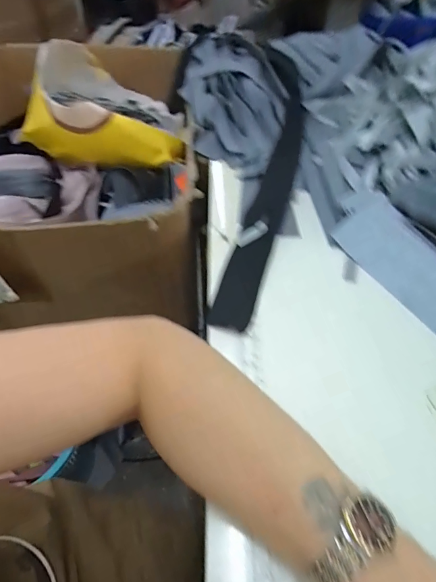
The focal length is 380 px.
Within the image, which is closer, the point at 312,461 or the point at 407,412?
the point at 312,461

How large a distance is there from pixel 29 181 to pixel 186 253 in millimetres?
322

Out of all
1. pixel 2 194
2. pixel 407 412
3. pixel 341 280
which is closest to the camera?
pixel 407 412

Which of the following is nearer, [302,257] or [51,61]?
[302,257]

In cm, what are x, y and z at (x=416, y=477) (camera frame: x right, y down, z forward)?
(13.8, 12.9, 26.2)

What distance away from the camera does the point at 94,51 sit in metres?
0.663

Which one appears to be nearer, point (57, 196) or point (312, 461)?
point (312, 461)

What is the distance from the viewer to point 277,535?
0.656ft

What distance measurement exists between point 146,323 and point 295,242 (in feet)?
0.639

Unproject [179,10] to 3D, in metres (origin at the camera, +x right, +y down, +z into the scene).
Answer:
(-0.150, -1.103, 1.481)

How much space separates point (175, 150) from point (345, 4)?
3.627 ft

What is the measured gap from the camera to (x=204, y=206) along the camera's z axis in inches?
16.17

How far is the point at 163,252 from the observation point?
403mm

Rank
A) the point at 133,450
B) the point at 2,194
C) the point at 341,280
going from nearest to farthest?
the point at 341,280
the point at 2,194
the point at 133,450

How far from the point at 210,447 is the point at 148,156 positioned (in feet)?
1.623

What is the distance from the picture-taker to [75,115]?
1.806 ft

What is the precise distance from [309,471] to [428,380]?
141 millimetres

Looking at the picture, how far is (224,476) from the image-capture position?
0.708ft

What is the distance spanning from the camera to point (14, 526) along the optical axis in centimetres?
38.4

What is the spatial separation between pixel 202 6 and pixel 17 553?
177.6 cm

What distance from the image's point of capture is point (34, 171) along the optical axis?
0.580 metres

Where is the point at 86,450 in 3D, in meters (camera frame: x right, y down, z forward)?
(-0.329, 0.398, 0.944)

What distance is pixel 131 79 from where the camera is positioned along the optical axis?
0.734 m
